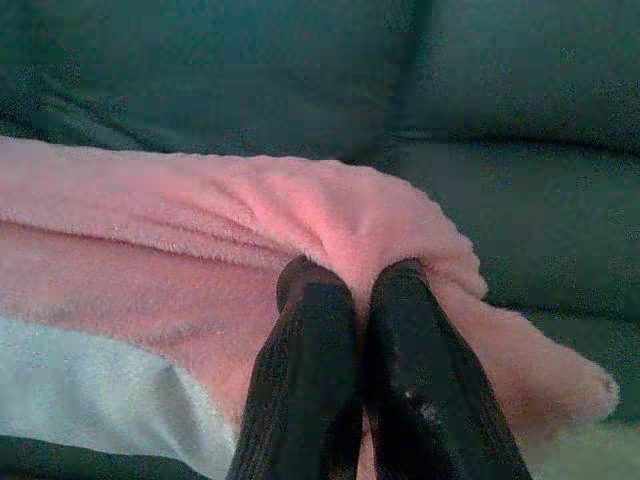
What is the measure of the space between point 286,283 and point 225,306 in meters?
0.03

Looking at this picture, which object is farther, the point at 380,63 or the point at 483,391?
the point at 380,63

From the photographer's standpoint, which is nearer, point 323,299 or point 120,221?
point 323,299

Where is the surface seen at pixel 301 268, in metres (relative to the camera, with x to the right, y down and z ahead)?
(-0.004, 0.007, 0.088)

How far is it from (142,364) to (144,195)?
1.89 inches

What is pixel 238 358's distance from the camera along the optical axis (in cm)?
9.8

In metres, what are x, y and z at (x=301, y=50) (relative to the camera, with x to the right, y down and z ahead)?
(-0.022, -0.217, 0.472)

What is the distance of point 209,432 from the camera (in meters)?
0.10

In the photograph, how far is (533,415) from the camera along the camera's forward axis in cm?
8.4

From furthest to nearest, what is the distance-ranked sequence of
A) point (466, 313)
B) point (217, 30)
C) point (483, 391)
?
point (217, 30)
point (466, 313)
point (483, 391)

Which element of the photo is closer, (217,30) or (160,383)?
(160,383)

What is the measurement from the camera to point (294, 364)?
0.199 feet

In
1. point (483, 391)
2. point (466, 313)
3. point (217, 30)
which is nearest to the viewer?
point (483, 391)

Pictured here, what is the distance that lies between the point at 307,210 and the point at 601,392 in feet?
0.24

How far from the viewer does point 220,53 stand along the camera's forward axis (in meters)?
0.48

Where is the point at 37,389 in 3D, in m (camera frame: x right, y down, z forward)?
(-0.084, 0.046, 0.119)

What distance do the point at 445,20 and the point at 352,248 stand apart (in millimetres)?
470

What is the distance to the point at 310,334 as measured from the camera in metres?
0.07

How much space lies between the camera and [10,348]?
0.11 m

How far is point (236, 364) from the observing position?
0.321 ft

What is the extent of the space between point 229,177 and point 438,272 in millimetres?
65

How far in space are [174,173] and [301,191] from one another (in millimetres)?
45

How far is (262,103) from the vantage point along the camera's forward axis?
498mm
